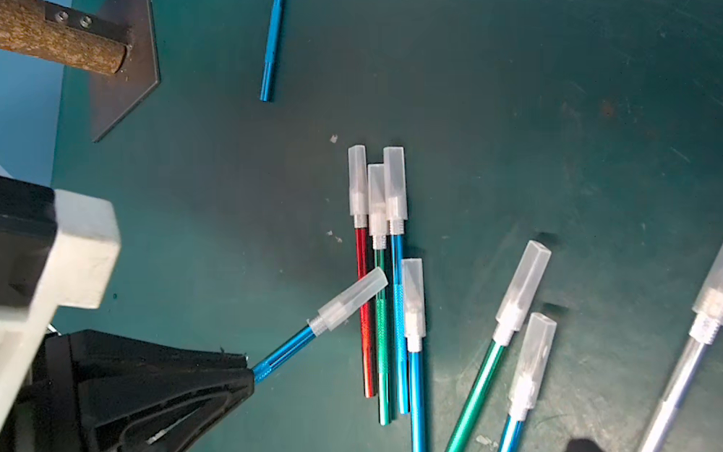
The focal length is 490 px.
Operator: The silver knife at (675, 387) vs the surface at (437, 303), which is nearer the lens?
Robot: The closer one is the silver knife at (675, 387).
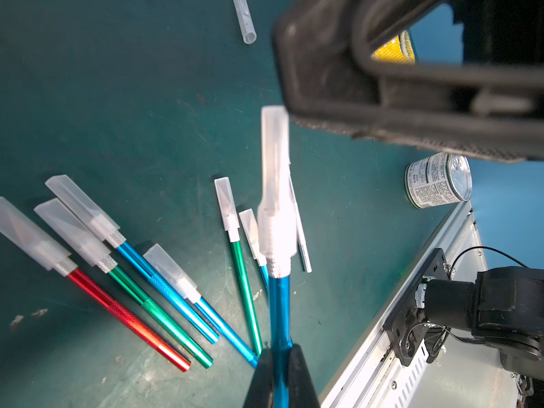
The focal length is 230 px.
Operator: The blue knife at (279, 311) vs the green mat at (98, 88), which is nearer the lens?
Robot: The closer one is the blue knife.
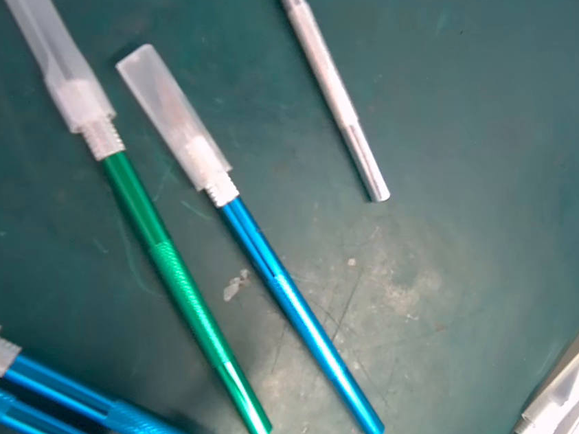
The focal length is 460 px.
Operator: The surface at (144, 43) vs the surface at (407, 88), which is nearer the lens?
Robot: The closer one is the surface at (144, 43).
